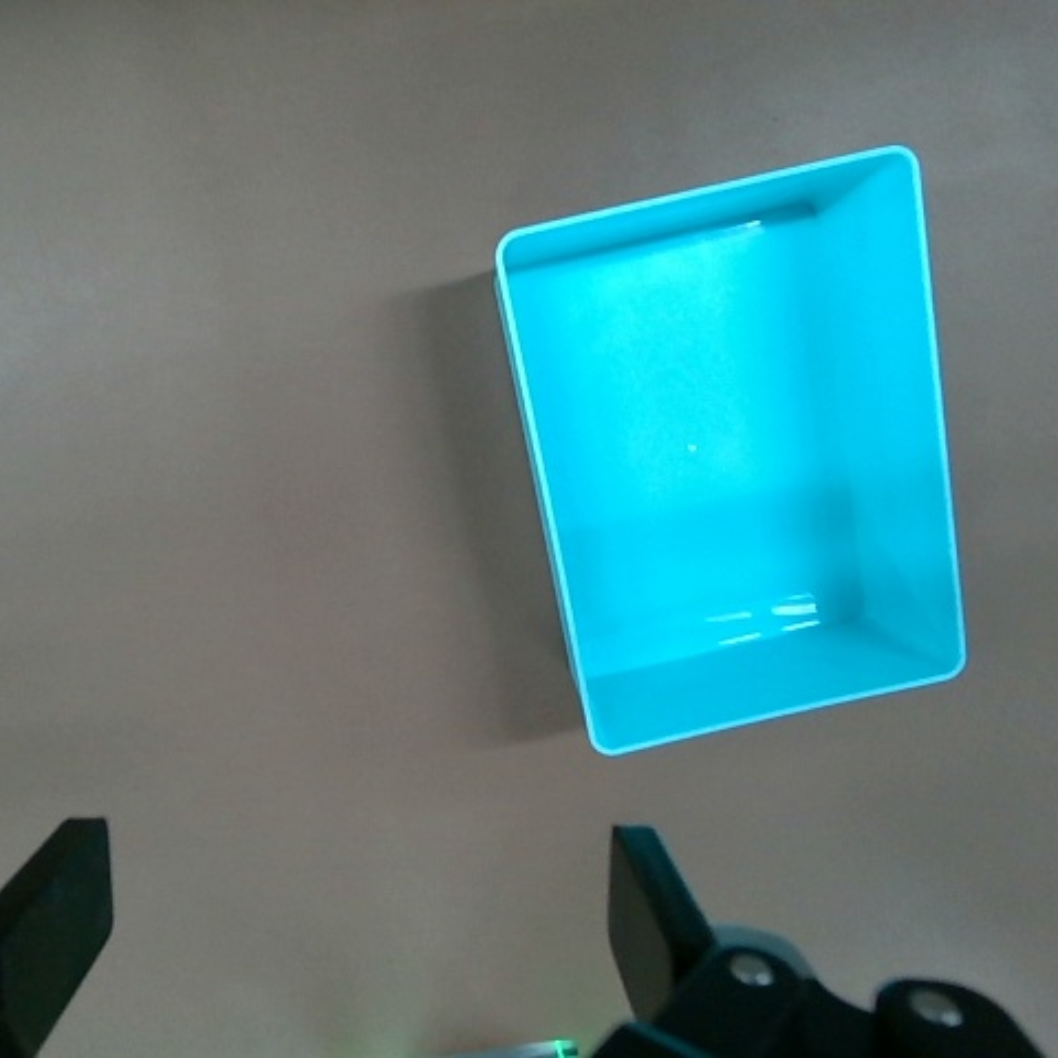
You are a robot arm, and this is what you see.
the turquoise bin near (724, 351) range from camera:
58.7 centimeters.
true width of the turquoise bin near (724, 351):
25.1 centimeters.
